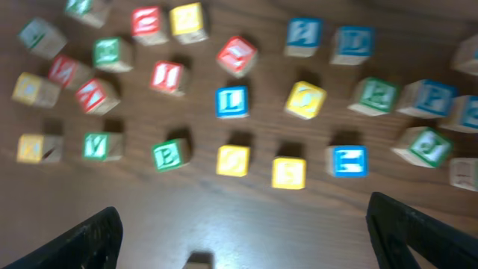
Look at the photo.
- How far off are the gripper fingertips from the wooden block seen at 43,40? A rough figure will do. Answer in a sentence.
- Measured from the fingertips, the wooden block seen at 43,40 is 34 centimeters away.
